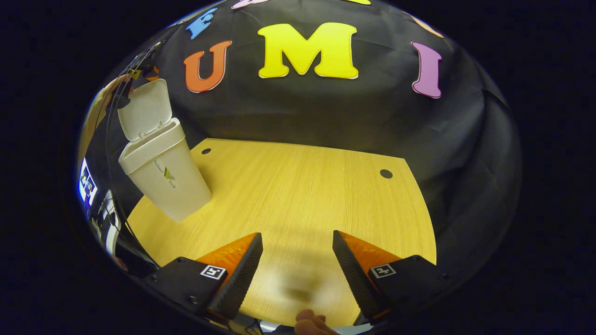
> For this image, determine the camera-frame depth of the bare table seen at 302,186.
48cm
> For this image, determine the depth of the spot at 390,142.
54cm
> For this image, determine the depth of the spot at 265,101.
53cm
